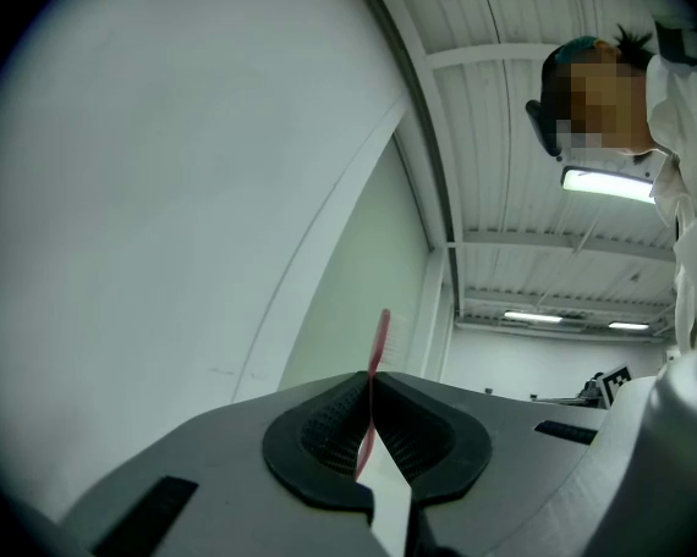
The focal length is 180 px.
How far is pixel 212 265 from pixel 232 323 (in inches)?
4.06

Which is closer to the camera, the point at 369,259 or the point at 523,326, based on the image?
the point at 369,259

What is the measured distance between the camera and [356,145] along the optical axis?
0.535 m

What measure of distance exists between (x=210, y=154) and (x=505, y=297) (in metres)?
3.944

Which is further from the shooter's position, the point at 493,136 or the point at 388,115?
the point at 493,136

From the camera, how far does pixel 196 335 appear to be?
242 mm

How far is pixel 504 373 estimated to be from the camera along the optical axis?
2.944m

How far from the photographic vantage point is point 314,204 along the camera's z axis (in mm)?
426

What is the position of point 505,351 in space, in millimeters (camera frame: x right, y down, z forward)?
(3489, 1636, 3137)

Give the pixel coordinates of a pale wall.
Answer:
[192, 192]

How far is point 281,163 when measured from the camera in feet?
1.119

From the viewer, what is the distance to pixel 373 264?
39.77 inches

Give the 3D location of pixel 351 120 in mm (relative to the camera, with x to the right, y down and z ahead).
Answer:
(1, -523, 503)

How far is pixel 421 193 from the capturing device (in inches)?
59.48

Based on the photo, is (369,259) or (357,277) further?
(369,259)

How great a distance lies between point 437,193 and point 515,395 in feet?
14.455

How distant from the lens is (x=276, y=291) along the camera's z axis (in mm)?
362

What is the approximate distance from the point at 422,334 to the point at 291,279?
164.0 centimetres
